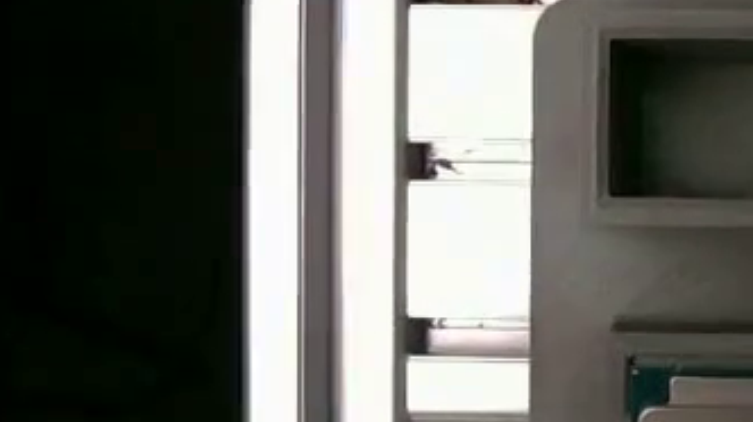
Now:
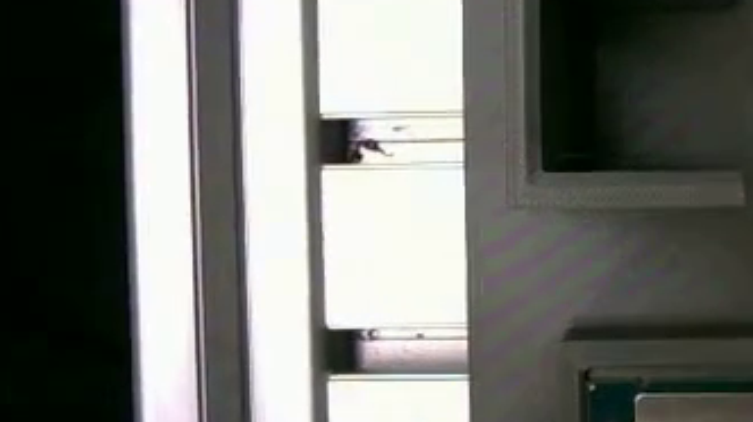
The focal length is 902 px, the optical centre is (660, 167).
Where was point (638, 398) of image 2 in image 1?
[673, 380]
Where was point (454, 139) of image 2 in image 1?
[517, 161]
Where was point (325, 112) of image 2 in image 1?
[411, 136]
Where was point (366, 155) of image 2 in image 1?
[440, 172]
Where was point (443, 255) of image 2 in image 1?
[507, 259]
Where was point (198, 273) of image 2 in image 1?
[300, 269]
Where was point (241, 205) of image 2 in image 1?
[338, 213]
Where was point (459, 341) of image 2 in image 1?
[517, 330]
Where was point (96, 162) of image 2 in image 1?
[121, 160]
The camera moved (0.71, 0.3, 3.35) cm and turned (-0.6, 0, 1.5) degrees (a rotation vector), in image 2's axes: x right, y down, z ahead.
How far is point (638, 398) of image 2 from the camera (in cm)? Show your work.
In image 1: (673, 380)
Lens distortion: small
Without the rotation = (673, 380) rotated by (0.6, 0, -1.5) degrees = (678, 370)
Shift in x = 678 - 638 = 40 px
Pixels from centre = 678 - 660 = 18 px
Depth = (focal length · move right - pixels from centre · move ahead) / shift = (902 · 0.71 - 18 · 3.35) / 40 = (640.42 - 60.3) / 40 = 580.12 / 40 = 14.5 cm
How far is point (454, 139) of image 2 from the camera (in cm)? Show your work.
In image 1: (517, 161)
Lens distortion: small
Without the rotation = (517, 161) rotated by (0.6, 0, -1.5) degrees = (517, 155)
Shift in x = 517 - 454 = 63 px
Pixels from centre = 517 - 660 = -143 px
Depth = (focal length · move right - pixels from centre · move ahead) / shift = (902 · 0.71 - (-143) · 3.35) / 63 = (640.42 - (-479.05)) / 63 = 1119.47 / 63 = 17.8 cm
